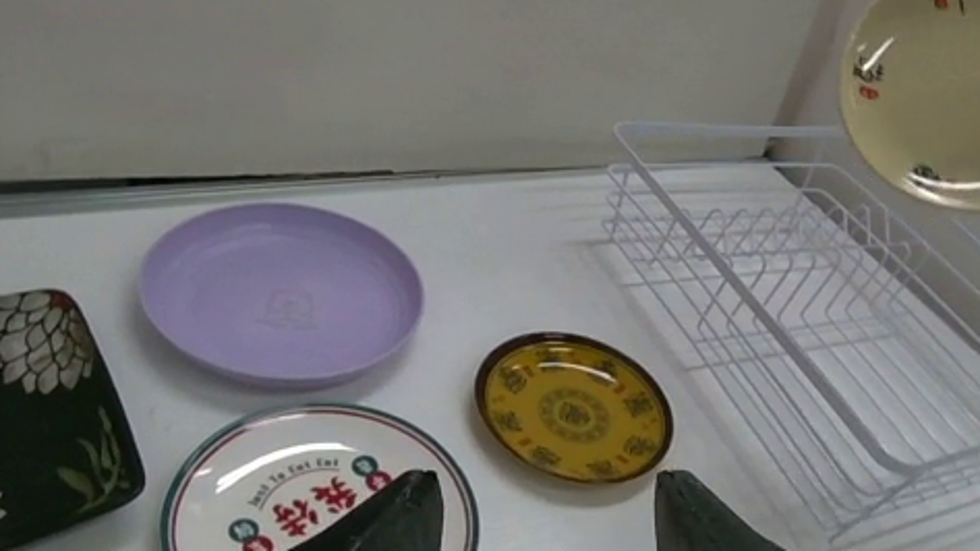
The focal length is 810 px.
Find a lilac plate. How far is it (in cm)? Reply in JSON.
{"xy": [282, 295], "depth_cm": 60.8}
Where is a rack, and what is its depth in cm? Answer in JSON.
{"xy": [833, 326], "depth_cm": 79.2}
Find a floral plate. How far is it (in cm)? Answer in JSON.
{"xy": [19, 436], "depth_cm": 46.4}
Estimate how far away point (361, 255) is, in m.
0.657
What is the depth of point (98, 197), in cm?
64.0
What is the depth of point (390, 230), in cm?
70.8
